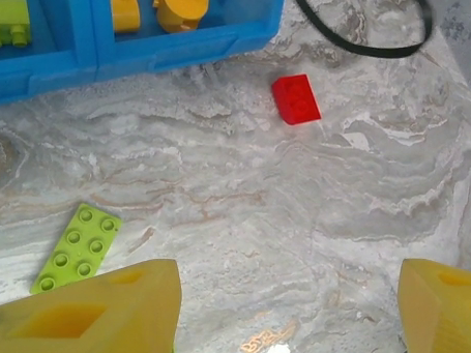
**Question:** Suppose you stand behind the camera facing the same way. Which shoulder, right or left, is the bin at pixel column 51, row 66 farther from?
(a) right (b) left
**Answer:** (a) right

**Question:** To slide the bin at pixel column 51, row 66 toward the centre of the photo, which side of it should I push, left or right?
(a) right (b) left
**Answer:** (b) left

